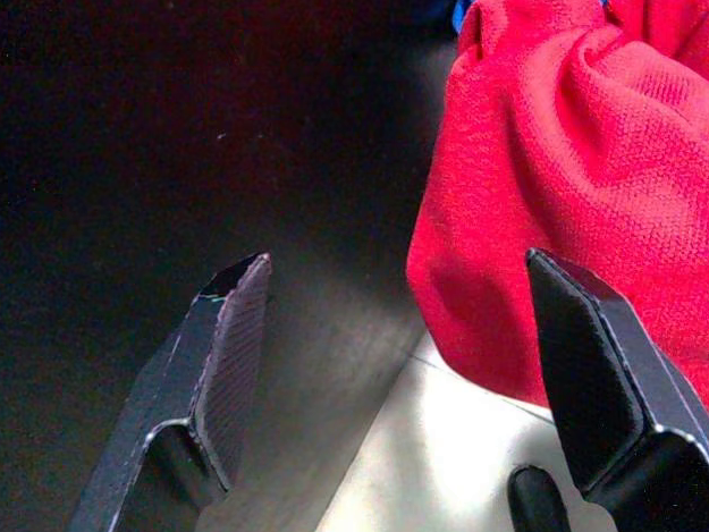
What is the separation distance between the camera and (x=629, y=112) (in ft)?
0.406

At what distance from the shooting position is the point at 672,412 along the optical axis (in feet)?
0.212

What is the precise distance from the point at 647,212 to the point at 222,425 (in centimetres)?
10.4

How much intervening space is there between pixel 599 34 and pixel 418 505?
25.77 inches

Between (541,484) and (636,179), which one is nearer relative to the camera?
(636,179)

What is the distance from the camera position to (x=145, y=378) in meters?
0.072

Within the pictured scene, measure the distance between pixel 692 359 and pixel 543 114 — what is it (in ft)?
0.250

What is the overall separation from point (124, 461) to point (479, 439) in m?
0.640

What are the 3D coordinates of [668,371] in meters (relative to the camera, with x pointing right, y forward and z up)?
(0.048, 0.070, -0.016)

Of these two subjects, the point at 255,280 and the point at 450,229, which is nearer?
the point at 255,280

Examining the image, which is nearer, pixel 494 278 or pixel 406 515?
pixel 494 278

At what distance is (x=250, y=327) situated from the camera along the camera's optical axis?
0.093m

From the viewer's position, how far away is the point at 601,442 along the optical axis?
0.074m

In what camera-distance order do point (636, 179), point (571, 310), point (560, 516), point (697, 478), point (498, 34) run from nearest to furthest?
point (697, 478), point (571, 310), point (636, 179), point (498, 34), point (560, 516)

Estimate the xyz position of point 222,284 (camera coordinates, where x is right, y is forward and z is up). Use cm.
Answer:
(-2.6, 9.0, -0.4)

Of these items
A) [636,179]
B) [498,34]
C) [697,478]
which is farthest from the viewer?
[498,34]

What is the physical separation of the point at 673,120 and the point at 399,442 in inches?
23.06

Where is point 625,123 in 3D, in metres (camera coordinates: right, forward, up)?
(0.074, 0.125, 0.039)

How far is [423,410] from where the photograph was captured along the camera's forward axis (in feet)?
2.117

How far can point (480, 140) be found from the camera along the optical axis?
148mm

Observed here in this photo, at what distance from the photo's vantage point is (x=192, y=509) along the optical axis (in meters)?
0.076

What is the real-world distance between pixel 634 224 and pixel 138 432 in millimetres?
111

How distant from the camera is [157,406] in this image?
68 millimetres
